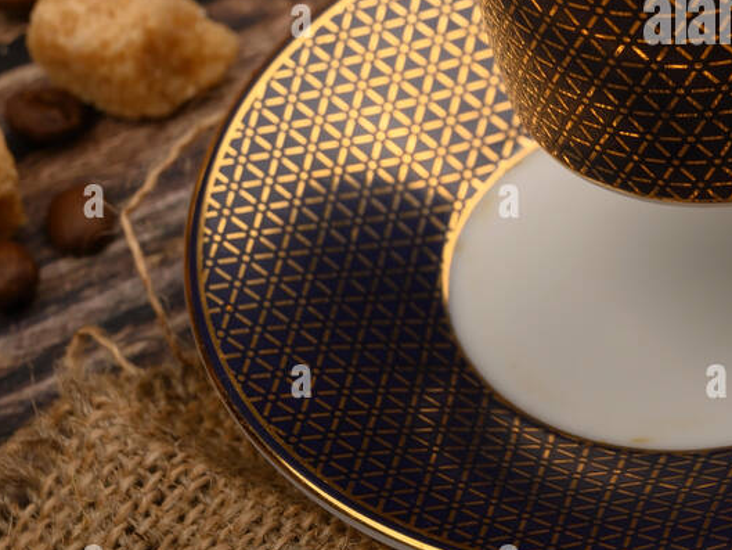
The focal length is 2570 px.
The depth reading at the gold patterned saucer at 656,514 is 27.6 cm.
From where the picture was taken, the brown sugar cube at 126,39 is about 33.5 cm away.
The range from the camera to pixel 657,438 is 28.9 cm.
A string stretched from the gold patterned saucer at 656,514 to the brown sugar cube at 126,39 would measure 10.6 cm.
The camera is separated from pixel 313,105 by 32.2 cm.
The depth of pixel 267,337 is 29.6 cm.
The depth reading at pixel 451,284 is 30.7 cm.
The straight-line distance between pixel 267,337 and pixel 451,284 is 2.3 cm.
